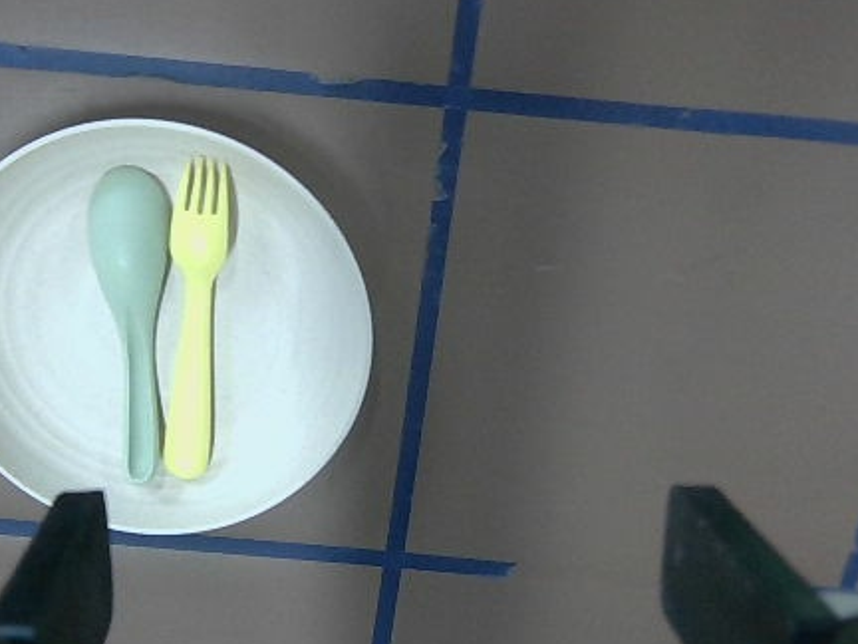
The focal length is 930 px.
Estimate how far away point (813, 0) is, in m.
0.392
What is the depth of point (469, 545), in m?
0.478
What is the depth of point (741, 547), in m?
0.123
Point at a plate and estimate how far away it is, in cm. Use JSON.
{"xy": [283, 350], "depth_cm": 44.4}
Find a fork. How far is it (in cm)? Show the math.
Pixel: (195, 321)
Edge pixels: (180, 477), (209, 157)
Size in the image = sqrt((209 - 180)**2 + (477 - 157)**2) = 321 px
True size ~ 15.6 cm
Distance = focal length * true size / size in the image = 930 * 15.6 / 321 = 45.2 cm
